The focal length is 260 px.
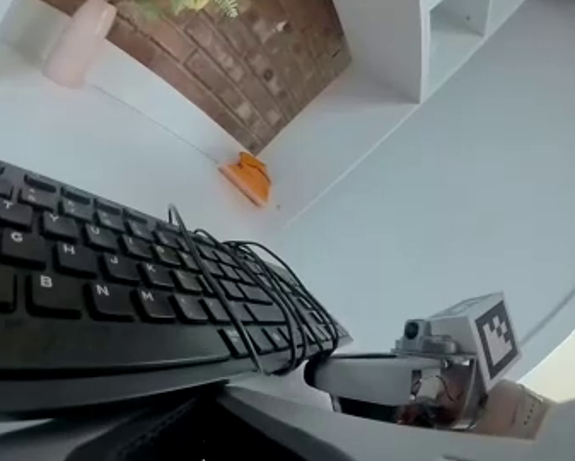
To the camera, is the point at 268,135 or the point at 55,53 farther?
the point at 268,135

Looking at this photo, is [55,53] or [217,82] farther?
[217,82]

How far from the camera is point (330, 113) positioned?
2.494ft

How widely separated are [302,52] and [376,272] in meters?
0.653

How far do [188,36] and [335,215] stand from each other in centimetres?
56.2

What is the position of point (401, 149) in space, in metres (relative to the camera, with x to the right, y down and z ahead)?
(0.304, -0.212, 0.690)

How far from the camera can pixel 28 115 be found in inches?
5.80

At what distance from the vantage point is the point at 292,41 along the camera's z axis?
67.2cm

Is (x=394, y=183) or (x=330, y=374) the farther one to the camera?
(x=394, y=183)

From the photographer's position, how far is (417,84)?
61.9 cm

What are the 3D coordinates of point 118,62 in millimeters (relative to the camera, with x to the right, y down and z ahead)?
(-268, -310, 351)

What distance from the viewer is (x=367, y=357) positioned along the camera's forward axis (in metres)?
0.198

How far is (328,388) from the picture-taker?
181mm

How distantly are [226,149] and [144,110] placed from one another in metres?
0.264

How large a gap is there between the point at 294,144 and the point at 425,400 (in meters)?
0.718

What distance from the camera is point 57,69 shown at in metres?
0.220

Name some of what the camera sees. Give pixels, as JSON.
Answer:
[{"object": "thin black cable", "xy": [284, 304]}]

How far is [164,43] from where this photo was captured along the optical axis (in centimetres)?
45.6
